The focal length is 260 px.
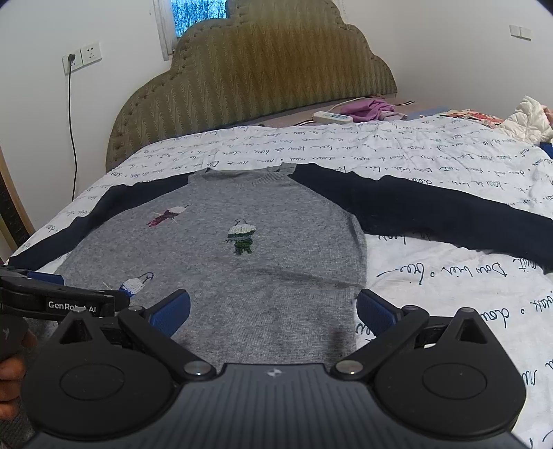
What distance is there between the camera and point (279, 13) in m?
1.01

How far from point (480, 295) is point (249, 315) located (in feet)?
0.70

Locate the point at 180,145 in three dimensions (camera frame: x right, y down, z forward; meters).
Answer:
(-0.304, -0.277, 0.762)

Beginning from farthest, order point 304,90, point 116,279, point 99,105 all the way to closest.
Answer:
point 304,90
point 99,105
point 116,279

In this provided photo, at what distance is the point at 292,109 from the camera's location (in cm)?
133.1

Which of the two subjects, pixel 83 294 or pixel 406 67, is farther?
pixel 406 67

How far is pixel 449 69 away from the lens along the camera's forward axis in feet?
4.34

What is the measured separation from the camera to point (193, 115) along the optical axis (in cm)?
102.0

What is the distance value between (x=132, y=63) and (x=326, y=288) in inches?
45.70

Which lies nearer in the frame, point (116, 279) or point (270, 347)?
point (270, 347)

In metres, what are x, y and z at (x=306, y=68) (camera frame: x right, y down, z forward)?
(0.180, -0.925, 1.250)

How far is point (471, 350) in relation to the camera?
0.169 feet

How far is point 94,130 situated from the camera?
2.665 ft

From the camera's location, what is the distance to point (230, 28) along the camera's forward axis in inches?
36.35

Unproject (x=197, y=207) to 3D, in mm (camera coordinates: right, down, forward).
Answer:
(-121, -37, 390)

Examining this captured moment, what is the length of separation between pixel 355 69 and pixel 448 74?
775 mm

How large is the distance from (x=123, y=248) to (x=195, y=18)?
47.07 inches

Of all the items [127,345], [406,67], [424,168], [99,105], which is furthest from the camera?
[406,67]

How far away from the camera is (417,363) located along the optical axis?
52mm

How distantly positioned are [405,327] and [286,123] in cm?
114.5

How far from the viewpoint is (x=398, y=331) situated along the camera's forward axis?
0.07 meters

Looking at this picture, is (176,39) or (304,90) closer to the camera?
(176,39)

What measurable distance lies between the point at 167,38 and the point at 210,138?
644 mm
